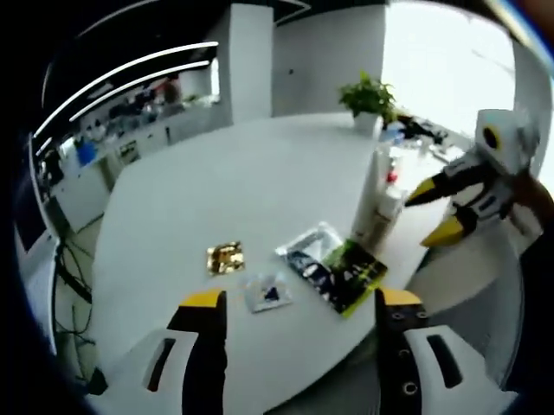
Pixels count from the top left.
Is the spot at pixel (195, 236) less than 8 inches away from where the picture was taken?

No

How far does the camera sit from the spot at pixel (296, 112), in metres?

2.78 metres

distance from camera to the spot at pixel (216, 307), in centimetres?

8 centimetres

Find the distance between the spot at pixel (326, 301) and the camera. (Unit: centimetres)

24 centimetres

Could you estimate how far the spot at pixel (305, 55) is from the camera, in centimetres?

204 centimetres

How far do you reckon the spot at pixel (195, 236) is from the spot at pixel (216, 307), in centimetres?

29 centimetres

